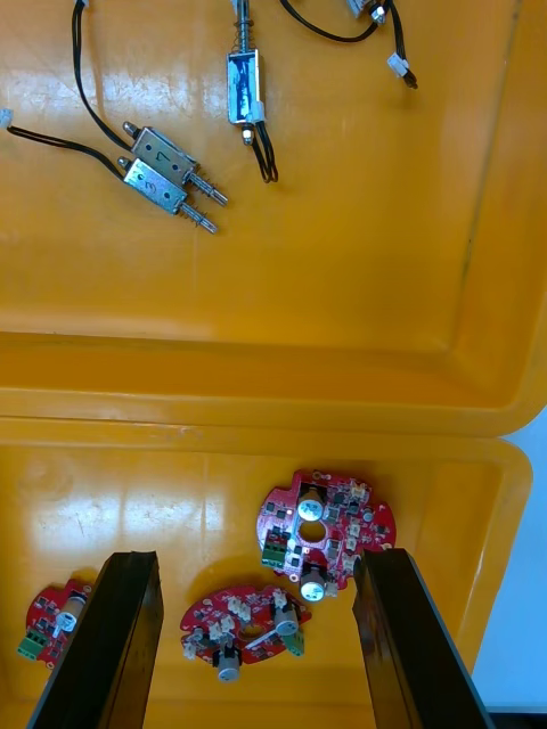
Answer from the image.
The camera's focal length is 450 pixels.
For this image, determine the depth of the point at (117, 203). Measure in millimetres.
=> I'd estimate 237 millimetres.
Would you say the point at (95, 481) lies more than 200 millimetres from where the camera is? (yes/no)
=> Yes
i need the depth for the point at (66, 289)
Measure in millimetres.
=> Somewhere near 251 millimetres.
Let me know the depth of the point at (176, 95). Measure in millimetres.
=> 220 millimetres.
